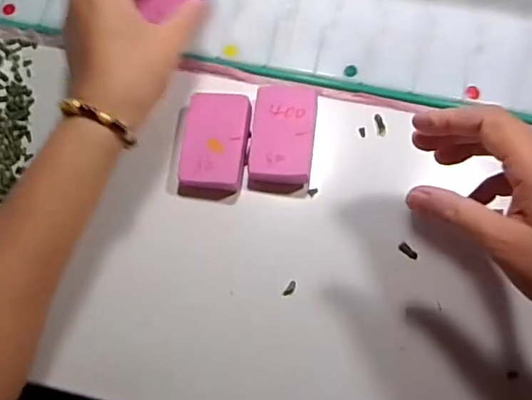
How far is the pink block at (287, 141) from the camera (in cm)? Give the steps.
Opposite edges: (288, 86), (277, 183)
Real size ≈ 7.3 cm
Size in pixels = √((288 - 277)² + (183 - 86)²) = 98 px
Focal length ≈ 550 px
Depth = focal length · real size / size in pixels = 550 · 7.3 / 98 = 41.0 cm
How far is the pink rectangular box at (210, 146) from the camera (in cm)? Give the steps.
Opposite edges: (221, 93), (206, 198)
Real size ≈ 7.9 cm
Size in pixels = √((221 - 206)² + (198 - 93)²) = 106 px
Depth = focal length · real size / size in pixels = 550 · 7.9 / 106 = 41.0 cm
